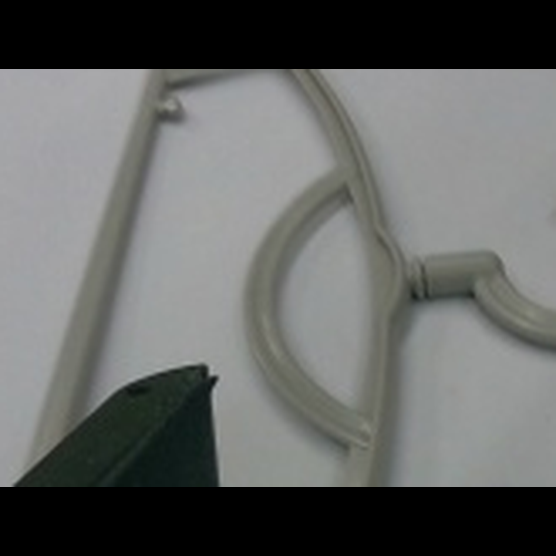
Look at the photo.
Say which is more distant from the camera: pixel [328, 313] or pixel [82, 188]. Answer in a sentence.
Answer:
Comparing pixel [328, 313] with pixel [82, 188], the object at greater depth is pixel [82, 188].
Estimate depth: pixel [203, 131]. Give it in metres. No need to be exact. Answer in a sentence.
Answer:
The estimated depth of pixel [203, 131] from the camera is 0.32 metres.
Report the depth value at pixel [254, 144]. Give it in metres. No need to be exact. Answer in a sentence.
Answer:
Seen from the camera, pixel [254, 144] lies at a depth of 0.31 metres.
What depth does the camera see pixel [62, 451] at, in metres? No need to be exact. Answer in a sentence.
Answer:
The distance between the camera and pixel [62, 451] comes out to 0.08 metres.
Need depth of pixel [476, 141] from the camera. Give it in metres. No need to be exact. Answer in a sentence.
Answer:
The estimated depth of pixel [476, 141] from the camera is 0.29 metres.
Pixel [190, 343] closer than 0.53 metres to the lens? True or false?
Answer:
true
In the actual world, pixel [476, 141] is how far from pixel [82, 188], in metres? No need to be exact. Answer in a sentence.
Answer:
The real-world distance between pixel [476, 141] and pixel [82, 188] is approximately 0.16 metres.
